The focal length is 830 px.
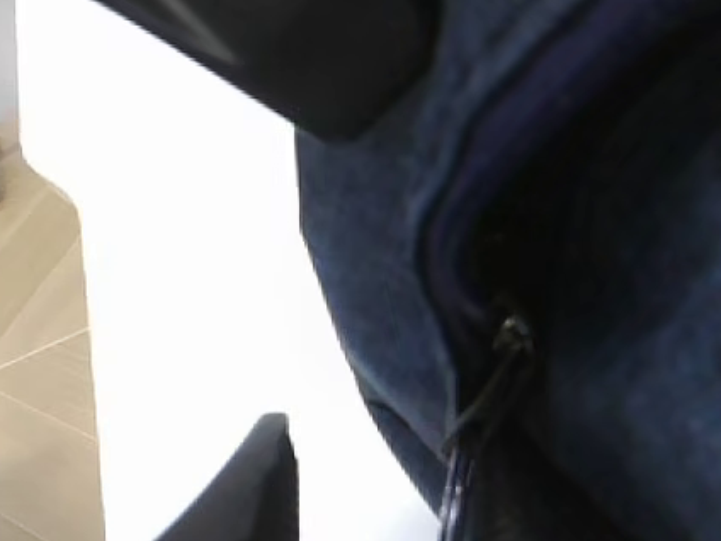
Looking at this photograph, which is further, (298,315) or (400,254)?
(298,315)

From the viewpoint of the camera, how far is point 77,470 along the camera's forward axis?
1.383 meters

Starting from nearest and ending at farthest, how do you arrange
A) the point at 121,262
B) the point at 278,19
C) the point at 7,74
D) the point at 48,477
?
1. the point at 278,19
2. the point at 121,262
3. the point at 48,477
4. the point at 7,74

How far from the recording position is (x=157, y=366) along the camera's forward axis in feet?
0.988

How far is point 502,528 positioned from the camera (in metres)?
0.095

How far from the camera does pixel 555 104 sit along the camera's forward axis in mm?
71

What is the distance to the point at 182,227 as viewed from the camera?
13.45 inches

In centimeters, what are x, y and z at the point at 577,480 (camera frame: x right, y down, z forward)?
(2.4, 2.3, 9.1)

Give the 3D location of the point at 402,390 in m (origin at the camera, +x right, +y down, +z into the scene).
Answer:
(0.005, 0.016, 0.109)

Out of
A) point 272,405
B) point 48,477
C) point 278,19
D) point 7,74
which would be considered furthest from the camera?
point 7,74

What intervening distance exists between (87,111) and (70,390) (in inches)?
46.30

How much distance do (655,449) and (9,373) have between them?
1.649m

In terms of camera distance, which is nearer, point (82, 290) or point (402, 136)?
point (402, 136)

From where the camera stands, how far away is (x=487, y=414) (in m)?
0.099

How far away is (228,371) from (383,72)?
0.718 ft

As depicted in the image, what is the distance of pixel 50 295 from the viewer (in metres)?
1.660

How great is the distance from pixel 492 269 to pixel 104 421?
23.5 cm

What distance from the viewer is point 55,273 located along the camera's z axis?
1.694 m

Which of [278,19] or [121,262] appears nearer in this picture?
[278,19]

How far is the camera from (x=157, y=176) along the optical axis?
0.368 metres

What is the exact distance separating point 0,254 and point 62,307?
265 millimetres

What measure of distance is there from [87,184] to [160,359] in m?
0.117

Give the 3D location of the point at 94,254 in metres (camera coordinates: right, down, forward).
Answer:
(-0.110, -0.007, 0.350)
